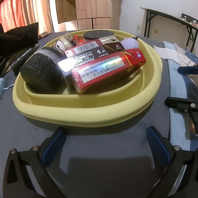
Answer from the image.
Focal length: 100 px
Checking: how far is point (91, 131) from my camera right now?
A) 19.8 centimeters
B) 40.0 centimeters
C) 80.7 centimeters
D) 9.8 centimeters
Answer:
D) 9.8 centimeters
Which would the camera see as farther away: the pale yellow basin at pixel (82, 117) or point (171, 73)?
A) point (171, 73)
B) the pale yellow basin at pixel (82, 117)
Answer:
A) point (171, 73)
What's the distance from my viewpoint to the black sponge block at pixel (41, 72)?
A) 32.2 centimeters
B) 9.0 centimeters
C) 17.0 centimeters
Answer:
B) 9.0 centimeters
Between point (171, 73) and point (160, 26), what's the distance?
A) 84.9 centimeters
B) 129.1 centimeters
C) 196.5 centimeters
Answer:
C) 196.5 centimeters
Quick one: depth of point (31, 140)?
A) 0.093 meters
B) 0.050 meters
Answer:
A) 0.093 meters
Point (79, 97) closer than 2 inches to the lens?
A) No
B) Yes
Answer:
A) No
